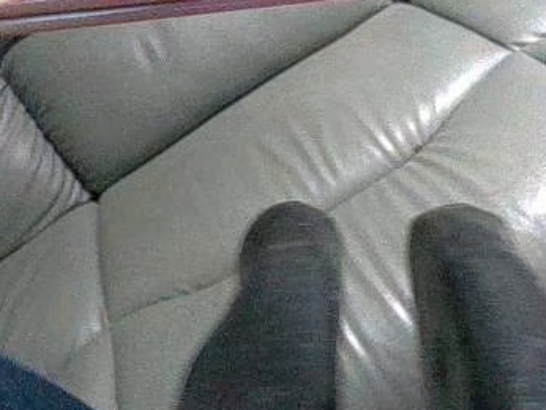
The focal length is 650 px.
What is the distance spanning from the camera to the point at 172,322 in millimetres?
609

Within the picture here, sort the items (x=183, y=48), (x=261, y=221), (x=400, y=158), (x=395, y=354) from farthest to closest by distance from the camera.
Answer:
(x=183, y=48) → (x=400, y=158) → (x=395, y=354) → (x=261, y=221)

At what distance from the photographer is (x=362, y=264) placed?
538mm

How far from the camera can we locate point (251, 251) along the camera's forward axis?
9.1 centimetres

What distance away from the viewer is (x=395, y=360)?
1.599ft

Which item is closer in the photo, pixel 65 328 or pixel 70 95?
pixel 65 328

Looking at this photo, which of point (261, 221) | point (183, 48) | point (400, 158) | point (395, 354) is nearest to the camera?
point (261, 221)

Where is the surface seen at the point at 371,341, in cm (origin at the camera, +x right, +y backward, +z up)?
(7.7, -49.4, -10.6)

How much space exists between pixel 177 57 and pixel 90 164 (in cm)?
18.4

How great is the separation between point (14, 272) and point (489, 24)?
0.642m

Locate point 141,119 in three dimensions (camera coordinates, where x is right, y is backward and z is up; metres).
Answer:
(-0.170, -0.846, 0.112)

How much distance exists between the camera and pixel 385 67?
0.746 metres

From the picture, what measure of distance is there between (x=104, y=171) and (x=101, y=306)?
23.8cm

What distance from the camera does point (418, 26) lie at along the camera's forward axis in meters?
0.789

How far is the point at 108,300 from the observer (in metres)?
0.697

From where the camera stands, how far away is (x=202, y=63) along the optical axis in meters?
0.836

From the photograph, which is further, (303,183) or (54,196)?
(54,196)

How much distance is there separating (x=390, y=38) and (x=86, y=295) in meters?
0.472

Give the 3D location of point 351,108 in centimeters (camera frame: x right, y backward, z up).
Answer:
(8.8, -71.3, 10.9)

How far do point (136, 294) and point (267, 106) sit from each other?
0.931 ft

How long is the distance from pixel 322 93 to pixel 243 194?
0.167m

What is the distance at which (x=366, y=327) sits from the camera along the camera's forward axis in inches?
19.68

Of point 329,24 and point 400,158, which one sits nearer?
point 400,158
